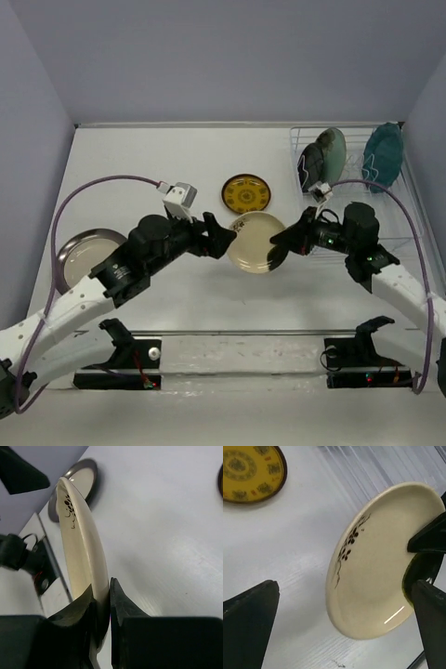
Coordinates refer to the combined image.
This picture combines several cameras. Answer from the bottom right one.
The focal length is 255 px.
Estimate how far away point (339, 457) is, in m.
0.492
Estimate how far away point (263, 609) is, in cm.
12.9
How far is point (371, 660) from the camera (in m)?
0.380
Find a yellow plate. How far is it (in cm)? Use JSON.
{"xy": [231, 461], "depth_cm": 37.7}
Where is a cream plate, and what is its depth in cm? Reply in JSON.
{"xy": [375, 560], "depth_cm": 22.8}
